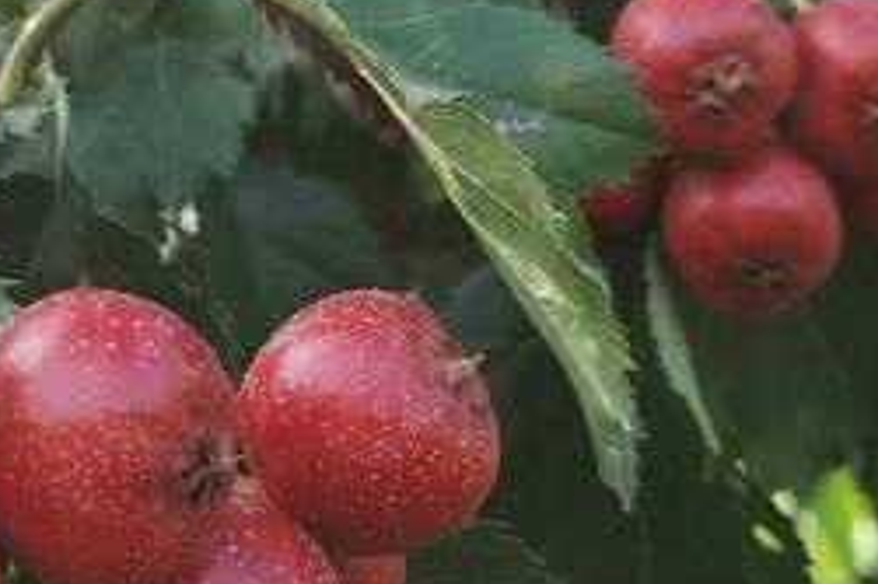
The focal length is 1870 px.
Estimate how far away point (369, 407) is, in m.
0.151
